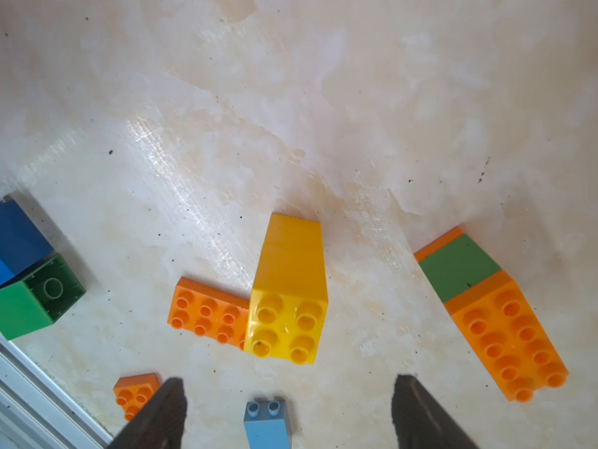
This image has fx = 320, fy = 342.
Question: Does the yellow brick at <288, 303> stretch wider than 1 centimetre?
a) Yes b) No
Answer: a)

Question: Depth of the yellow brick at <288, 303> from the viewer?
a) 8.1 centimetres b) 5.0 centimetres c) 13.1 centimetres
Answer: c)

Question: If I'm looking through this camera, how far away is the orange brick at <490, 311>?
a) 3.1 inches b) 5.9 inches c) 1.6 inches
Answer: b)

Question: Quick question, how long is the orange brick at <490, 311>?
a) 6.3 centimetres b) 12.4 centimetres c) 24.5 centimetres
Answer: a)

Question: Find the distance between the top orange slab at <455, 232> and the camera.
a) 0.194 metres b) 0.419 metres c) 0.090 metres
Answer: a)

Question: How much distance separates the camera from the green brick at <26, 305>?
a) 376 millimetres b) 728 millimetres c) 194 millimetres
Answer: c)

